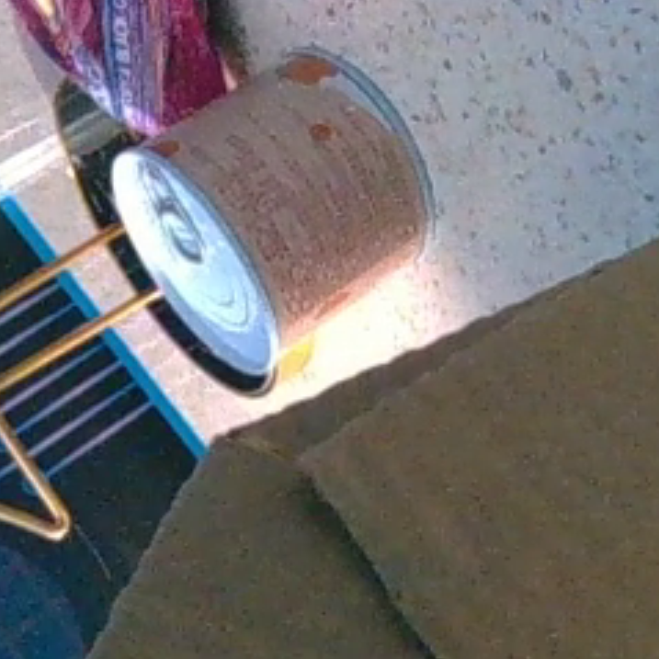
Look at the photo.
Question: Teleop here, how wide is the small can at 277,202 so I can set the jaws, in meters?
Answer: I'd say 0.067 meters.

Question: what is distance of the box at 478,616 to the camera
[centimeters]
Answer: Estimated at 10.5 centimeters.

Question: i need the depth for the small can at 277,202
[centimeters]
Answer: The camera is 28.6 centimeters from the small can at 277,202.

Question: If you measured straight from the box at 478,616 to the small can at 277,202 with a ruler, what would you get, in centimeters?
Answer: Just about 19.7 centimeters.

